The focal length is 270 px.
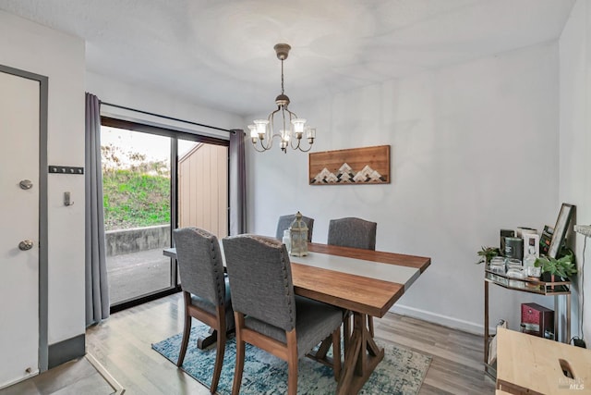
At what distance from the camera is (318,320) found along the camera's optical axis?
1696 mm

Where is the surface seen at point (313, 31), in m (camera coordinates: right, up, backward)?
(0.14, 1.24, -2.06)

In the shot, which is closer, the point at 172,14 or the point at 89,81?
the point at 172,14

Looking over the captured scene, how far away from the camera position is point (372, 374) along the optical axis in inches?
78.2

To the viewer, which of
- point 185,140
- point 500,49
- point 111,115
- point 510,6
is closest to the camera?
point 510,6

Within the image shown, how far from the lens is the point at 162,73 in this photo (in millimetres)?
2816

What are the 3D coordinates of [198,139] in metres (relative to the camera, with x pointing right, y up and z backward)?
(-1.39, 0.83, -3.91)

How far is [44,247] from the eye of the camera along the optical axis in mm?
2062

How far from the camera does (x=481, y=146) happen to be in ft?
8.24

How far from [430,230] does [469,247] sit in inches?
14.1

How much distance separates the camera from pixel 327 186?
3.49 m

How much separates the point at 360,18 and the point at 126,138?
284 centimetres

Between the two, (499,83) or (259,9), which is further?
(499,83)

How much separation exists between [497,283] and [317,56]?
7.42ft

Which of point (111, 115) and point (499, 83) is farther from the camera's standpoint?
point (111, 115)

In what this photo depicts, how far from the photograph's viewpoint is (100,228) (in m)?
2.74

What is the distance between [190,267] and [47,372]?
4.51 feet

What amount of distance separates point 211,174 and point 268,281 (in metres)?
3.06

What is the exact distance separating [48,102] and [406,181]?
3226mm

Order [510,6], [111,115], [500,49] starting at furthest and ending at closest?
1. [111,115]
2. [500,49]
3. [510,6]

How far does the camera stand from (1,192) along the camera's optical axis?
1.89 meters

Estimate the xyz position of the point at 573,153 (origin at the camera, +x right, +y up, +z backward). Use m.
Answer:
(1.86, 0.30, -1.83)

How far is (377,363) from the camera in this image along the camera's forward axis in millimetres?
2094
